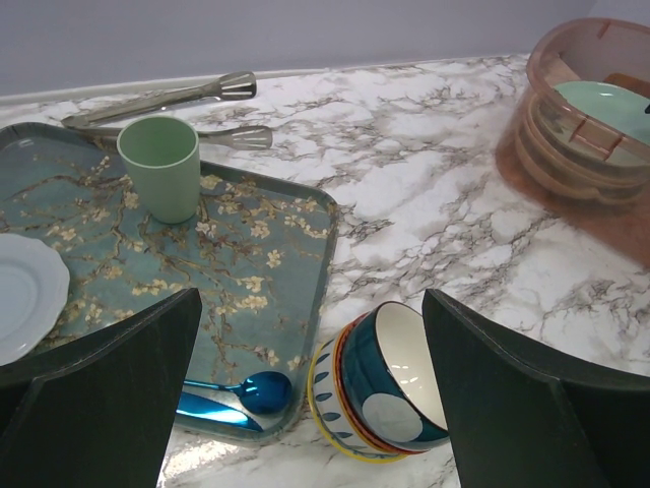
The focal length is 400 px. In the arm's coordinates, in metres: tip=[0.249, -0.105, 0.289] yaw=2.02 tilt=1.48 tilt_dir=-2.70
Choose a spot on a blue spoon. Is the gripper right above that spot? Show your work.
Blue spoon: at (265, 391)
Going straight down, the gripper lands at: (282, 430)
Gap right in the image ≈ -0.018 m
Gap up in the image ≈ 0.029 m
Image right, in the arm's axes = (cos(yaw), sin(yaw)) = (cos(2.02), sin(2.02)) = (-0.434, 0.901)
Image up, in the arm's axes = (-sin(yaw), cos(yaw)) = (-0.901, -0.434)
Move = gap right × image right + gap up × image up = -0.018 × (-0.434, 0.901) + 0.029 × (-0.901, -0.434) = (-0.018, -0.029) m
New position = tip + move = (0.249, -0.105) + (-0.018, -0.029) = (0.231, -0.134) m
Distance to move = √((-0.018)² + (-0.029)²) = 0.034 m
Lined up (within 0.02 m)? 0.034 ≥ 0.02, so no
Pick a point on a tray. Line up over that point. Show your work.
Tray: at (256, 248)
Going straight down, the gripper lands at: (282, 430)
Gap right in the image ≈ -0.043 m
Gap up in the image ≈ 0.198 m
Image right, in the arm's axes = (cos(yaw), sin(yaw)) = (cos(2.02), sin(2.02)) = (-0.434, 0.901)
Image up, in the arm's axes = (-sin(yaw), cos(yaw)) = (-0.901, -0.434)
Move = gap right × image right + gap up × image up = -0.043 × (-0.434, 0.901) + 0.198 × (-0.901, -0.434) = (-0.160, -0.125) m
New position = tip + move = (0.249, -0.105) + (-0.160, -0.125) = (0.089, -0.230) m
Distance to move = √((-0.160)² + (-0.125)²) = 0.203 m
Lined up before moving (within 0.02 m)? 0.203 ≥ 0.02, so no
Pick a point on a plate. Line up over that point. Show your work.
Plate: at (35, 275)
Going straight down, the gripper lands at: (282, 430)
Gap right in the image ≈ -0.260 m
Gap up in the image ≈ 0.136 m
Image right, in the arm's axes = (cos(yaw), sin(yaw)) = (cos(2.02), sin(2.02)) = (-0.434, 0.901)
Image up, in the arm's axes = (-sin(yaw), cos(yaw)) = (-0.901, -0.434)
Move = gap right × image right + gap up × image up = -0.260 × (-0.434, 0.901) + 0.136 × (-0.901, -0.434) = (-0.010, -0.293) m
New position = tip + move = (0.249, -0.105) + (-0.010, -0.293) = (0.239, -0.398) m
Distance to move = √((-0.010)² + (-0.293)²) = 0.293 m
Lined up before moving (within 0.02 m)? 0.293 ≥ 0.02, so no
